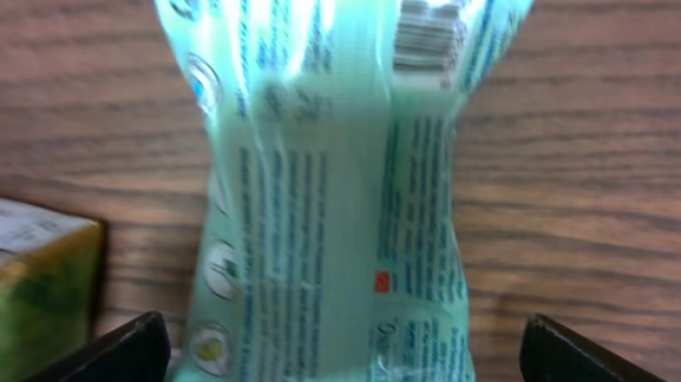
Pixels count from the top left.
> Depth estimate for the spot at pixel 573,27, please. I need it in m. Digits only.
0.100
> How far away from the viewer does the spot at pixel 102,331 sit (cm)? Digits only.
11.1
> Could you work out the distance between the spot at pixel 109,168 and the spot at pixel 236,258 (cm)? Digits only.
5.4
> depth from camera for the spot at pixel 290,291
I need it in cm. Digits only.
7.9
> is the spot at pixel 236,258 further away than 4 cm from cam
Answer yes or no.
Yes
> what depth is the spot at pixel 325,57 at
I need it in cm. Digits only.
7.3
